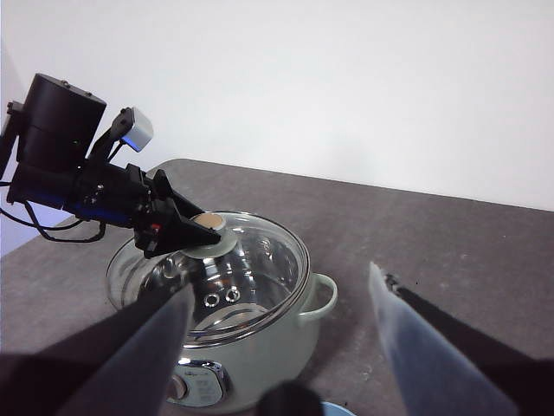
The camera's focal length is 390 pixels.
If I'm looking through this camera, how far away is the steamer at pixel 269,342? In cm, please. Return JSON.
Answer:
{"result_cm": 41.6}
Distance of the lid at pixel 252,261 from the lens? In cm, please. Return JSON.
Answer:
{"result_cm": 55.6}
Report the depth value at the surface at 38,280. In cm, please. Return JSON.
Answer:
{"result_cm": 72.6}
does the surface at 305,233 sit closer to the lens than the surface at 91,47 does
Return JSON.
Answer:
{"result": true}
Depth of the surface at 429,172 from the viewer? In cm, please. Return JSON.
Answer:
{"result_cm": 81.1}
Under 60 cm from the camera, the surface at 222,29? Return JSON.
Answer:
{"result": false}
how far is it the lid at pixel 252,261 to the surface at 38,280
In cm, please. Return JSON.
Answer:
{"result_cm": 44.7}
